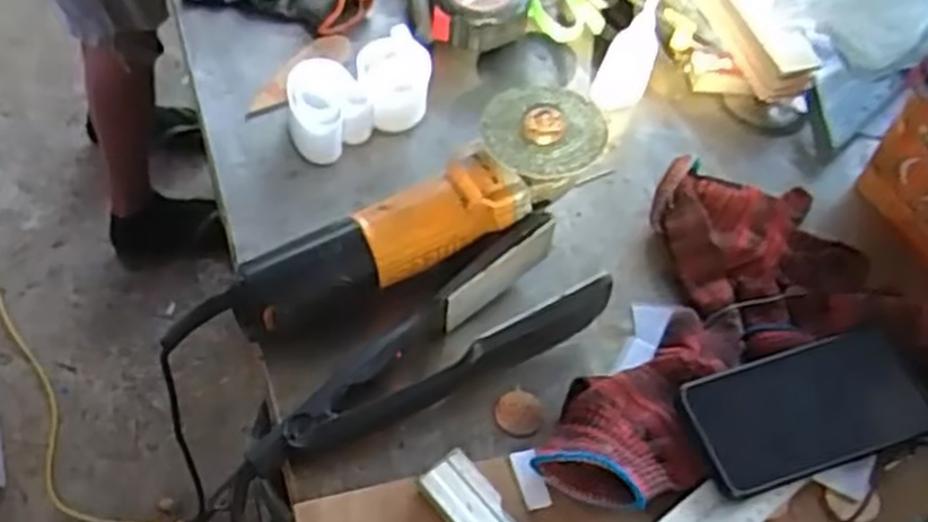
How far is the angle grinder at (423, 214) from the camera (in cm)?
61.0
